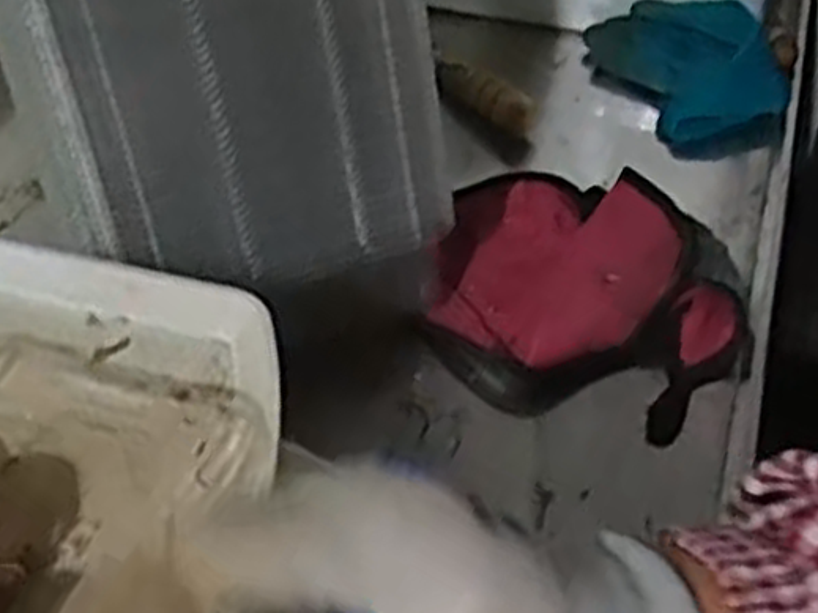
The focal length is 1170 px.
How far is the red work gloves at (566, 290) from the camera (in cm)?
60.1
